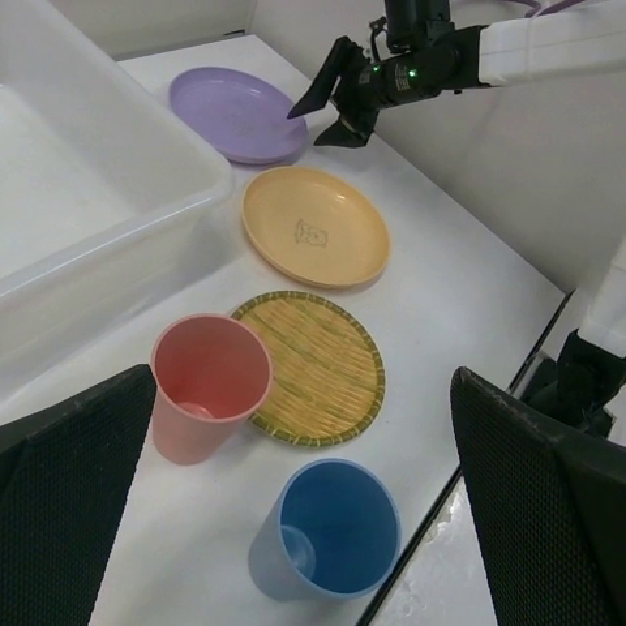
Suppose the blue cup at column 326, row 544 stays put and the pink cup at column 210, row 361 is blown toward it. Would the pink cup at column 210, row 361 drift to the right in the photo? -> yes
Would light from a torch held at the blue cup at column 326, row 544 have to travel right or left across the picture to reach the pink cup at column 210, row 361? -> left
